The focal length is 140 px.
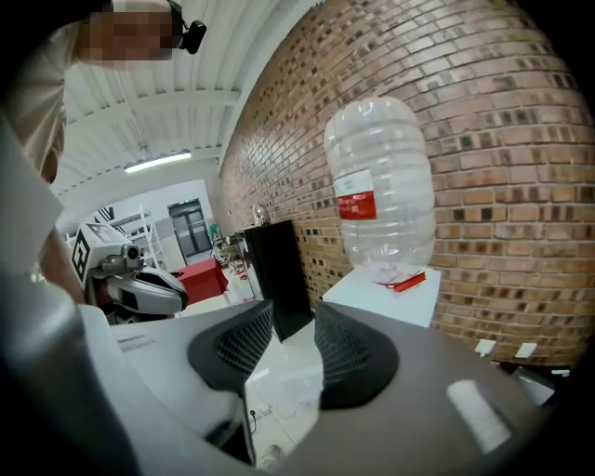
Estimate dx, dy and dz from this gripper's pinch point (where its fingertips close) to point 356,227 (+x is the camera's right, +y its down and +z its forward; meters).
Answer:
(0.148, -0.068, 0.194)

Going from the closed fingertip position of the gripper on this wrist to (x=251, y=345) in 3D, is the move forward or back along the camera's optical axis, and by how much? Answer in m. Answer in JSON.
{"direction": "back", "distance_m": 0.032}

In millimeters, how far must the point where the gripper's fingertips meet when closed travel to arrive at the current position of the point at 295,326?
1335

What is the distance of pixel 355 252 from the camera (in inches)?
13.93

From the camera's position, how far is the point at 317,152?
74.8 centimetres

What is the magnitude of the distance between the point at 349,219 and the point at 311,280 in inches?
38.35

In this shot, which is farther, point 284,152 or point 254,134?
point 254,134

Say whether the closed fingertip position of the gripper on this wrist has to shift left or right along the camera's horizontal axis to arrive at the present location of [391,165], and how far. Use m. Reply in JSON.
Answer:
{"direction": "right", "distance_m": 0.189}

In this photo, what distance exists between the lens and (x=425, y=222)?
8.97 inches

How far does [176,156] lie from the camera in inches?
69.44

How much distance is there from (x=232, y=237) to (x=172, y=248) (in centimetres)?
199.9

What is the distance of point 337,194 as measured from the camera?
1.103ft

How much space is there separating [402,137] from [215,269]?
1.615m

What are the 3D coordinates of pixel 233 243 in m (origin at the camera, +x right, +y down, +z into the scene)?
(-1.424, 0.218, 3.200)

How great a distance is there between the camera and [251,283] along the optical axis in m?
1.233

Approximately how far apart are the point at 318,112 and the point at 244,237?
930 millimetres

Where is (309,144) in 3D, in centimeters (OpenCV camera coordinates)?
(9.4, -54.6, 77.4)

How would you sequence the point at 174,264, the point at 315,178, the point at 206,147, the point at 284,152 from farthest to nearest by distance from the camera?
1. the point at 174,264
2. the point at 206,147
3. the point at 284,152
4. the point at 315,178

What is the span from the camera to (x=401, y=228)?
0.243 metres

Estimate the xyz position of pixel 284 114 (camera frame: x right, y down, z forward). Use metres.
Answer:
(-0.070, -0.861, 0.839)

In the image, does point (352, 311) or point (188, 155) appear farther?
point (188, 155)

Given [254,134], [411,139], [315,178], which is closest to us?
[411,139]

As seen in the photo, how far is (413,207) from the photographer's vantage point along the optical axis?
0.226 meters

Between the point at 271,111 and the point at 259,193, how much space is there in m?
0.834

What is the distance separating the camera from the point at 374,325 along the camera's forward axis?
0.067 metres

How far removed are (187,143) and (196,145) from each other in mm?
227

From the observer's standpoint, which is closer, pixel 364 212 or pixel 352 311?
pixel 352 311
